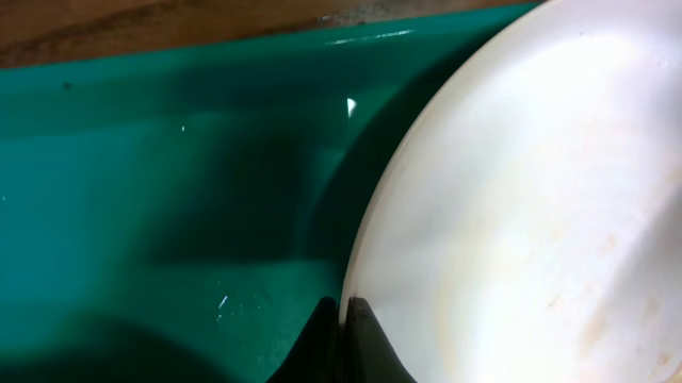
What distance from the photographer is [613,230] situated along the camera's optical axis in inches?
4.69

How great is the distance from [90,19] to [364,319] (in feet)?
0.367

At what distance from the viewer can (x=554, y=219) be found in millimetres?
114

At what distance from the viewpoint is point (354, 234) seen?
0.373 feet

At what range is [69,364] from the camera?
0.367ft

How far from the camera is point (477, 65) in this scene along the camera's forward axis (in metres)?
0.096

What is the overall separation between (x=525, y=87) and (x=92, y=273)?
0.472ft

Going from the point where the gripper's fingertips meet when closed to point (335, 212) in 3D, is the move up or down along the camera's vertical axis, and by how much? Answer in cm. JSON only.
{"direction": "up", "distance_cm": 2.7}

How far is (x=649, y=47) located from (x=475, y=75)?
59mm

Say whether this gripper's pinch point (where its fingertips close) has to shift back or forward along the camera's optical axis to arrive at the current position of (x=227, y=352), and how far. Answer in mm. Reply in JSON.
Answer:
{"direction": "forward", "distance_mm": 21}

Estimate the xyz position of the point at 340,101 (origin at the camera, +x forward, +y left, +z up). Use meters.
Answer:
(0.106, 0.001, 0.028)

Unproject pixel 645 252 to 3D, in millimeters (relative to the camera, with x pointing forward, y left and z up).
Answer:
(124, -109, -22)

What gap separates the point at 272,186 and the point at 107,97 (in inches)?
1.97

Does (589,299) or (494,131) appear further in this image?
(589,299)

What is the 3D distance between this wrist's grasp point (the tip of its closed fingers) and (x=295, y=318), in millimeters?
28

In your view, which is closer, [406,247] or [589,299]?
[406,247]

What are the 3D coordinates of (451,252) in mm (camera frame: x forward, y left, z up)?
(107, -34, -19)

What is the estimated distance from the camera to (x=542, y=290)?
118 millimetres

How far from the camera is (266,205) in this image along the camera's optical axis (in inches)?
4.29

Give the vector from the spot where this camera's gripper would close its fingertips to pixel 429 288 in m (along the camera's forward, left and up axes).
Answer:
(0.012, -0.028, 0.004)

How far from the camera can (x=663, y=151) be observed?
117 millimetres

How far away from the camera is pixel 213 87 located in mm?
96

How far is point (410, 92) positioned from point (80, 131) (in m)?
0.098

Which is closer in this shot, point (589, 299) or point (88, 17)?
point (88, 17)

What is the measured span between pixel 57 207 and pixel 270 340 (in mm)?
78
